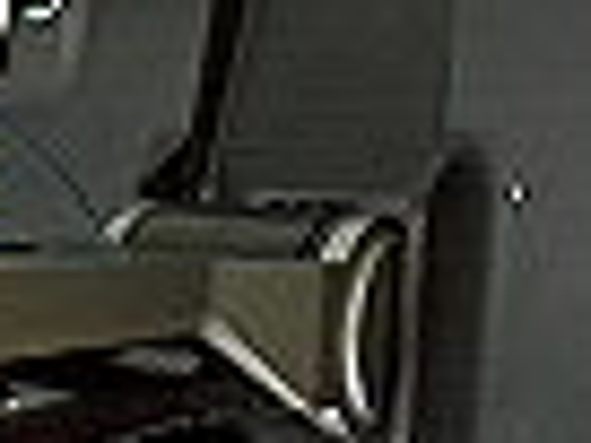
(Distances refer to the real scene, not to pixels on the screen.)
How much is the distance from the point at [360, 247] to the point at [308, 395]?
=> 7.8 cm
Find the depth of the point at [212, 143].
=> 58.9 cm
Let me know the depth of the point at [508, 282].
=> 43.7 cm
